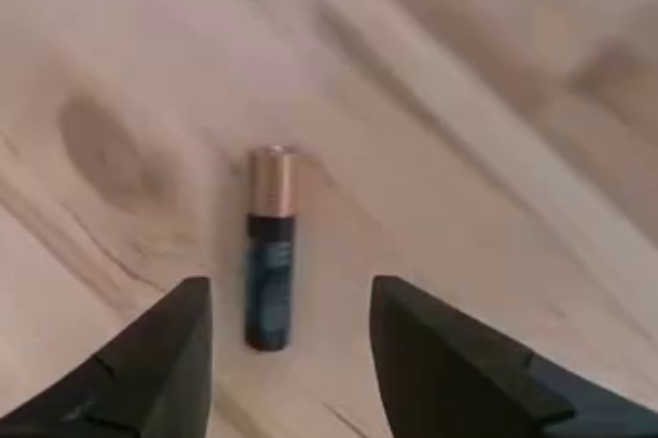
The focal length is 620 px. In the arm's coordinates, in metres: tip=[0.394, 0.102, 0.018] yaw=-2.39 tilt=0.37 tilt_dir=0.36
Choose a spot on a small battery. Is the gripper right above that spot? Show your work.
Small battery: at (268, 251)
Where the gripper would land: (329, 258)
Gap right in the picture ≈ -0.012 m
Gap up in the picture ≈ 0.002 m
Picture right, in the arm's axes = (cos(yaw), sin(yaw)) = (cos(-2.39), sin(-2.39)) = (-0.731, -0.683)
Picture up, in the arm's axes = (-sin(yaw), cos(yaw)) = (0.683, -0.731)
Move = gap right × picture right + gap up × picture up = -0.012 × (-0.731, -0.683) + 0.002 × (0.683, -0.731) = (0.010, 0.007) m
Target = tip + move = (0.394, 0.102) + (0.010, 0.007) = (0.404, 0.109) m
Length of the move = √(0.010² + 0.007²) = 0.012 m
Lined up (within 0.02 m)? 0.012 < 0.02, so yes
